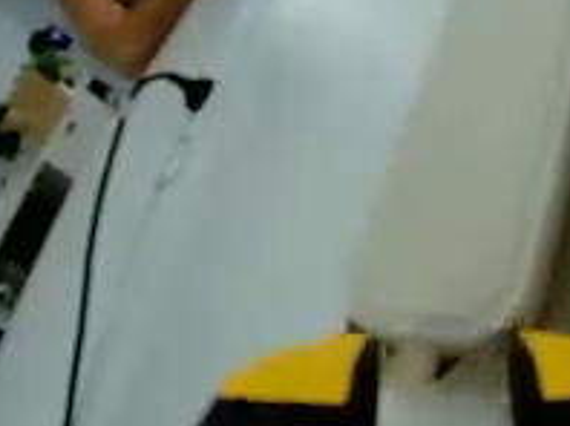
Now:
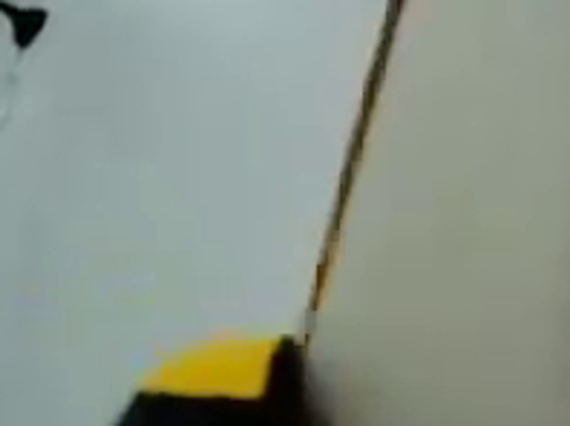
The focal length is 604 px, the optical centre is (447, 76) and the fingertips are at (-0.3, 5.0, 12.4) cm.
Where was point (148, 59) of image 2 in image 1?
[297, 97]
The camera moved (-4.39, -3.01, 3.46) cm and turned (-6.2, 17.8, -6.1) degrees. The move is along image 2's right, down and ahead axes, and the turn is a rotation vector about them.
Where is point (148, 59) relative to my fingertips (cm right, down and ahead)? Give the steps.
Match in image 1: (297, 97)
Lens distortion: too large to triangulate
Depth by eye ≈ 28.4 cm
Right of the camera ≈ -15.5 cm
Down from the camera ≈ -0.9 cm
From the fingertips = (right, down, depth) − fingertips = (-15.5, -0.9, 28.4) − (-0.3, 5.0, 12.4) = (-15.2, -5.9, 16.0) cm
Between the fingers? no
